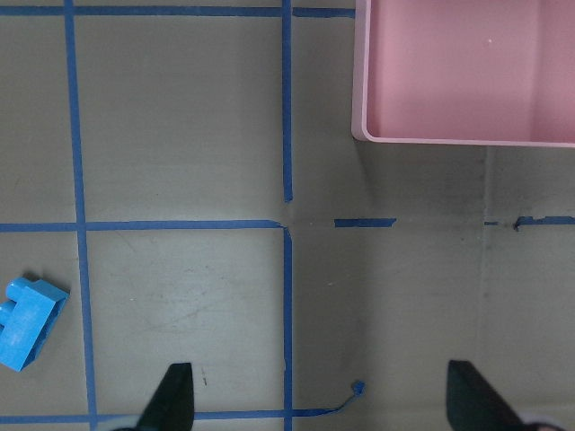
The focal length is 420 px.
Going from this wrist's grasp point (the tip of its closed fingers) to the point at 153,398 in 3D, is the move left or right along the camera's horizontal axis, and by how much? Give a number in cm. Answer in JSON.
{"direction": "left", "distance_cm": 5.2}

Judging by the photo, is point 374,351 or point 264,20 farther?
point 374,351

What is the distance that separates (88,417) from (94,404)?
20mm

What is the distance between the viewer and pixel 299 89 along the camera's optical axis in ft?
1.570

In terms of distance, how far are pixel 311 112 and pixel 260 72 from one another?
74 millimetres

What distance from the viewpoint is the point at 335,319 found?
0.512 metres

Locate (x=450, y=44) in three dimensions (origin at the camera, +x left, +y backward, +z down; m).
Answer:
(-0.184, -0.476, -0.198)

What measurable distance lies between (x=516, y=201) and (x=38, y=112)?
1.864ft

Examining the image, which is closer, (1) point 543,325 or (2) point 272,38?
(2) point 272,38

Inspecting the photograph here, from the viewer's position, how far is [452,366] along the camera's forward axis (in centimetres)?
14.1

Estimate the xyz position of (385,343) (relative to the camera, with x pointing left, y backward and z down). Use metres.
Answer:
(-0.119, -0.518, 0.157)

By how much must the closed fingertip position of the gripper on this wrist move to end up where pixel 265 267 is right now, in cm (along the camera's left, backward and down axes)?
(4.2, -34.1, 0.3)

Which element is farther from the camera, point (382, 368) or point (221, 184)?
point (382, 368)

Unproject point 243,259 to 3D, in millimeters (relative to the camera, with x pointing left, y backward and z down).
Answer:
(56, -499, 51)

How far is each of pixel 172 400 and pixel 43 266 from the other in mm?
451

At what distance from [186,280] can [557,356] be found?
47.7 cm

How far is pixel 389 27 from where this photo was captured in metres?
0.472

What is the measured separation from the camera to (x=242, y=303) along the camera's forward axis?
505mm

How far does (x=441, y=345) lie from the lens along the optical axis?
52.1 cm

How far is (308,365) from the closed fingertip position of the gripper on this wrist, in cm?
37.8

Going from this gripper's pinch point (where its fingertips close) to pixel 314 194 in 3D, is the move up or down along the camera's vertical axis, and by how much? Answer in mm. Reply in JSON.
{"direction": "up", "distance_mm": 85}

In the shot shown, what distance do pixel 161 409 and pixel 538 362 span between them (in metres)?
0.559

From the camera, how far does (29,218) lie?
484mm

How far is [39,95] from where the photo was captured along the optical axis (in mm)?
468

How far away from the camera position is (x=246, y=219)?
494 mm
